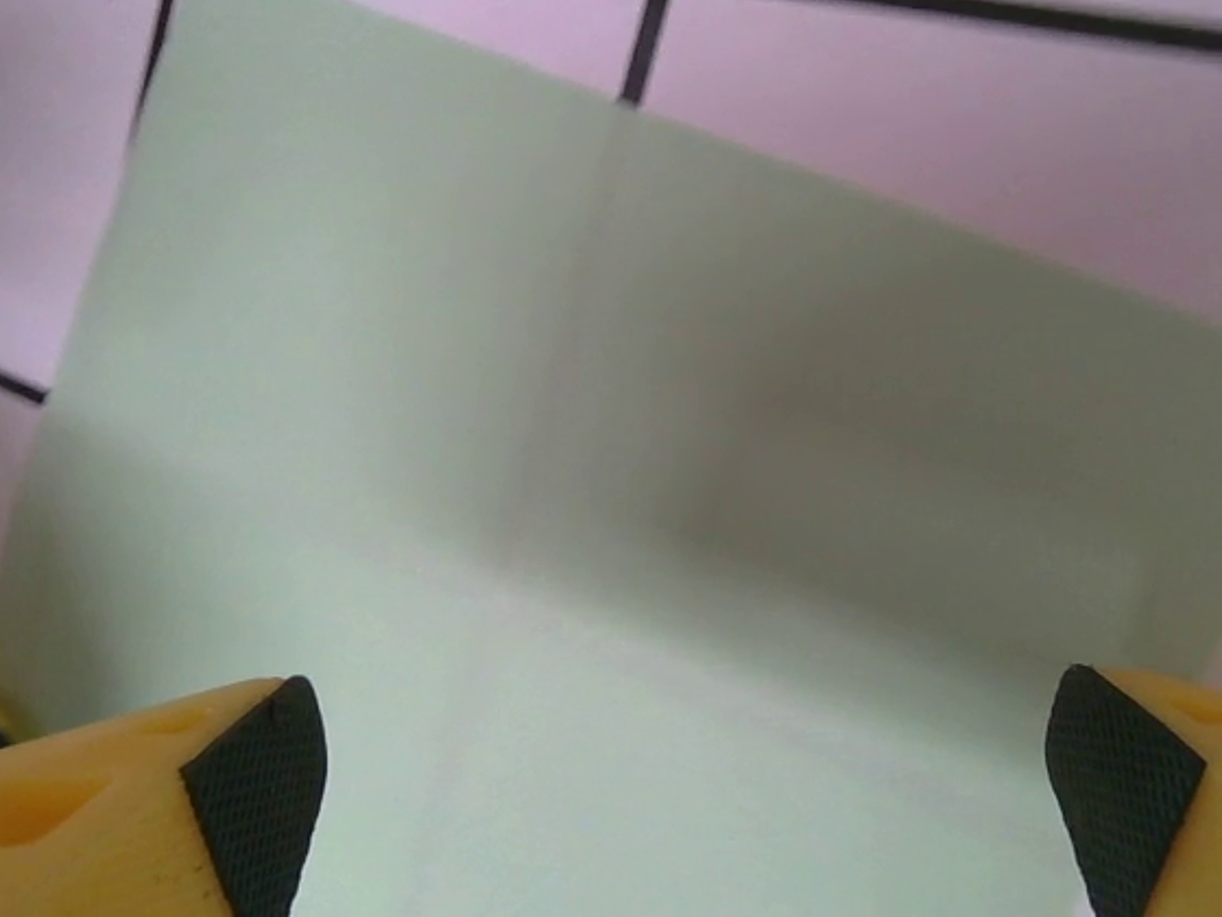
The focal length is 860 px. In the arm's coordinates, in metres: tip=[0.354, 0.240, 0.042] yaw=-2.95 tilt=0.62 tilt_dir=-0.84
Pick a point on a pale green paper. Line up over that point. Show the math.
Pale green paper: at (684, 501)
Where the gripper would land: (759, 656)
Error right in the image ~ -0.010 m
Error up in the image ~ 0.022 m
Image right, in the arm's axes = (cos(yaw), sin(yaw)) = (cos(-2.95), sin(-2.95)) = (-0.982, -0.190)
Image up, in the arm's axes = (-sin(yaw), cos(yaw)) = (0.190, -0.982)
Move = error right * image right + error up * image up = -0.010 * (-0.982, -0.190) + 0.022 * (0.190, -0.982) = (0.014, -0.020) m
New position = tip + move = (0.354, 0.240) + (0.014, -0.020) = (0.368, 0.220) m
Distance to move = sqrt(0.014**2 + (-0.020)**2) = 0.024 m
Lined up before the move (within 0.02 m)? 0.024 >= 0.02, so no
